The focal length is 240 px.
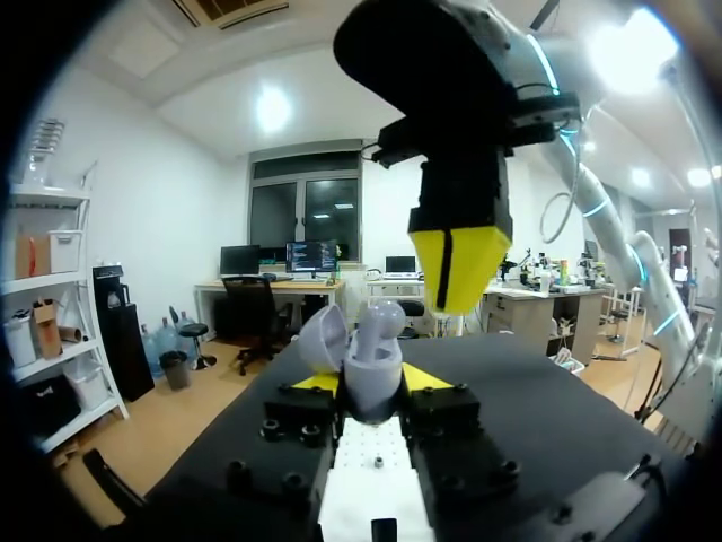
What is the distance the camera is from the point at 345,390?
0.286ft

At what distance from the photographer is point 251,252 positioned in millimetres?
2498

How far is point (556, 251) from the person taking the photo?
8.110ft

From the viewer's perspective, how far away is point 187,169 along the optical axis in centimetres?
185.1

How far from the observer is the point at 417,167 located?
2.719m

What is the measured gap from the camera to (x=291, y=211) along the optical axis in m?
2.918

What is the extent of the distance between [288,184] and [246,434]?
10.398 ft

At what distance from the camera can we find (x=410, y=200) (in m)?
2.751

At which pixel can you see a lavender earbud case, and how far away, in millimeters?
(370, 359), 82 millimeters

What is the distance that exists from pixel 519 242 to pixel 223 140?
388.6cm

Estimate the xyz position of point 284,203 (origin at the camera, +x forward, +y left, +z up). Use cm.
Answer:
(291.7, 115.5, 96.2)

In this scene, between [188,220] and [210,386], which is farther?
[188,220]

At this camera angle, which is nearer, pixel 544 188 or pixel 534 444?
pixel 534 444

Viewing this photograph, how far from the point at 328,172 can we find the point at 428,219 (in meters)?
3.110

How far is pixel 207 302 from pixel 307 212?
170.8cm

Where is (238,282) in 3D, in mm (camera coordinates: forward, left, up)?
(1692, 1065, -54)

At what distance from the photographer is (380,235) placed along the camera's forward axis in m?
2.795

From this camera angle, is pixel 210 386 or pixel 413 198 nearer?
pixel 210 386
